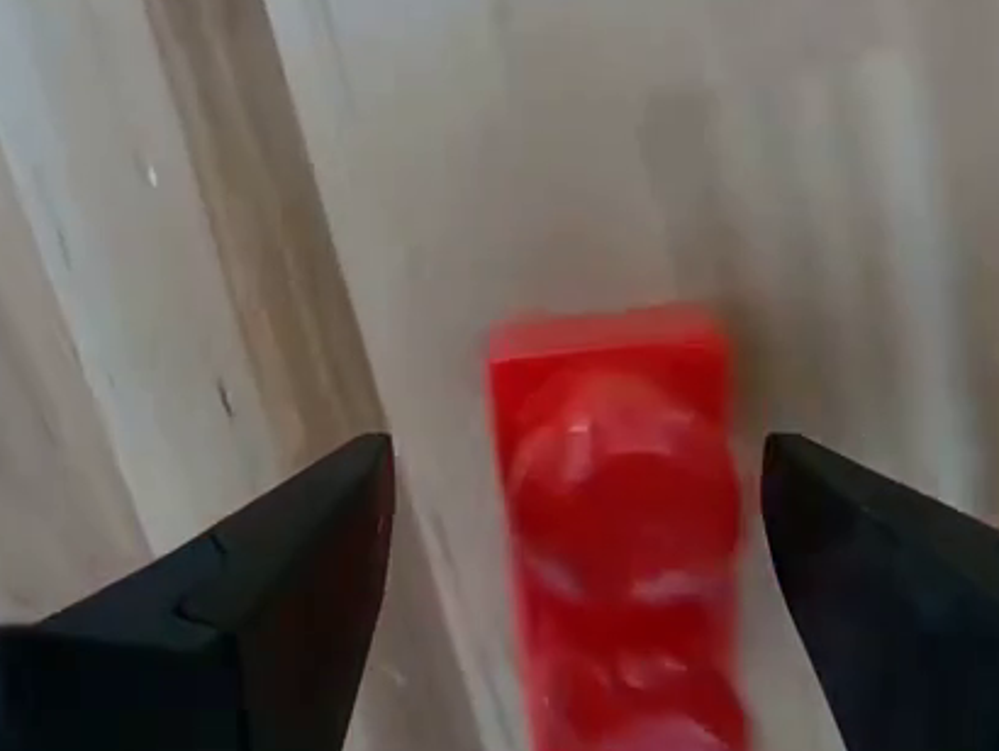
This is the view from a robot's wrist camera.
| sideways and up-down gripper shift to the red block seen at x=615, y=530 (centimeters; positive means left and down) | (-0.3, +0.3) |
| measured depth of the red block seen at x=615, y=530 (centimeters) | 10.2 |
